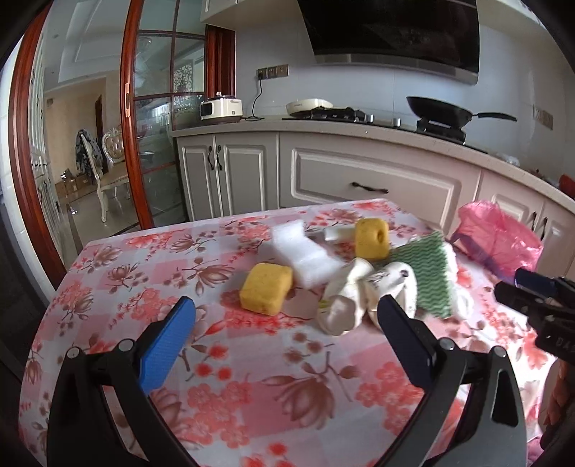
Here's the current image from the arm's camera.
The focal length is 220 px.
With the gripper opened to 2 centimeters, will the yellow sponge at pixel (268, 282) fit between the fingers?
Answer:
Nope
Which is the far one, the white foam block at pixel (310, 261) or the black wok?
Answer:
The more distant is the black wok.
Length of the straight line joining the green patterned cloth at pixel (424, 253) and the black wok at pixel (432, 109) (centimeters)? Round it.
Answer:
It's about 72 centimeters.
